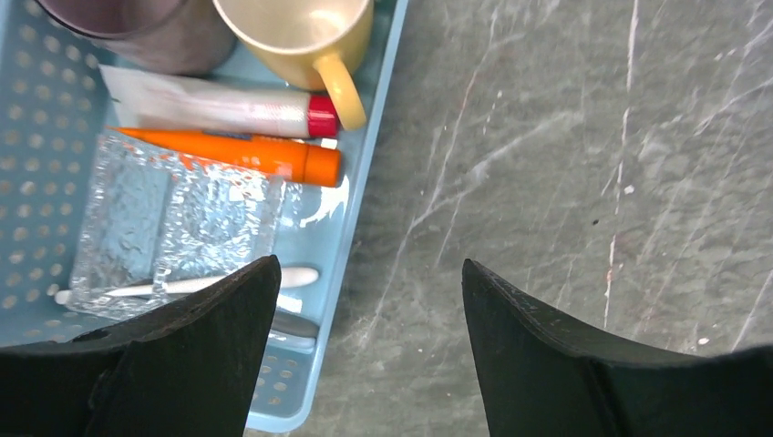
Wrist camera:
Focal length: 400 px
If the gripper moves 32 cm in the direction it points, is it still short of the light-blue perforated plastic basket @ (55, 102), or not? Return a boolean.
=> false
How big is the sideways gap from the hand to the yellow ceramic mug @ (325, 50), and which way?
=> left 2.4 cm
How far off are the gripper fingertips from the red cap @ (323, 117)?
=> 15.4 cm
After going 8.9 cm forward, am I still short of the small orange toothpaste tube @ (307, 163)? Return a boolean.
=> true
Which way, and how far, should the hand shift sideways to be centered on the small orange toothpaste tube @ (307, 163)?
=> left 4.9 cm
I'm aiming for the light-blue perforated plastic basket @ (55, 102): left or right from here?
=> left
